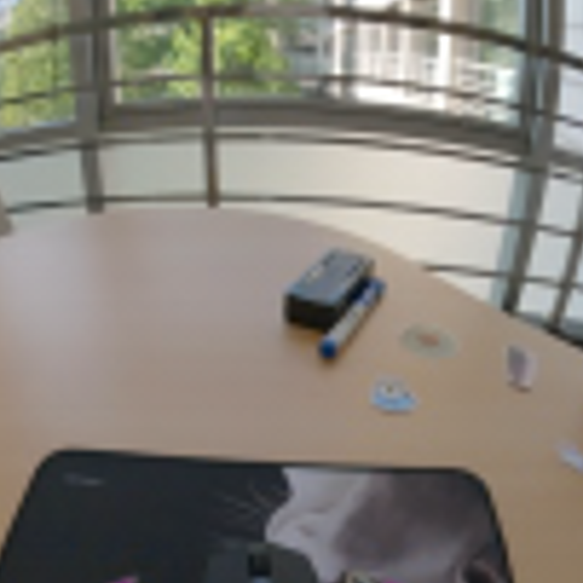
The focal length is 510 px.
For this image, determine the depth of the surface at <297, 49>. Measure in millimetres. 1465 mm.
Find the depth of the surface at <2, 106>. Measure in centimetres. 155.0 cm.
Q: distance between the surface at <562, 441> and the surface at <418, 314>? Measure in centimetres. 19.7 cm.
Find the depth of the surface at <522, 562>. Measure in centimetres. 24.6 cm.
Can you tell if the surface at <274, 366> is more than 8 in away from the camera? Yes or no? Yes.
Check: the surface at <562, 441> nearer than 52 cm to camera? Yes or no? Yes.
